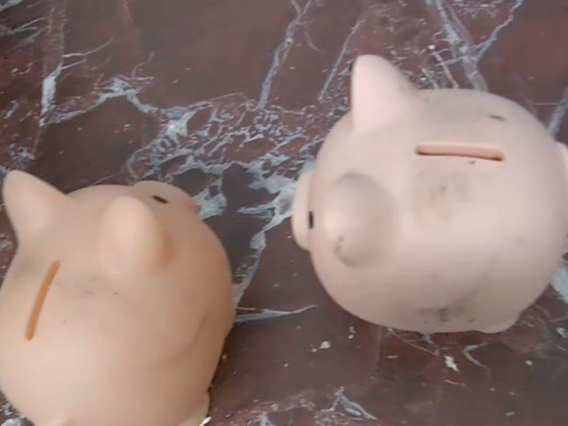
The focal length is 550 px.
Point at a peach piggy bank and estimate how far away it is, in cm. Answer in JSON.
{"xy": [443, 201], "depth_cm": 20.5}
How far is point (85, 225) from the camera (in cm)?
23.4
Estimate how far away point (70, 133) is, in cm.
40.0
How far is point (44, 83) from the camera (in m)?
0.43
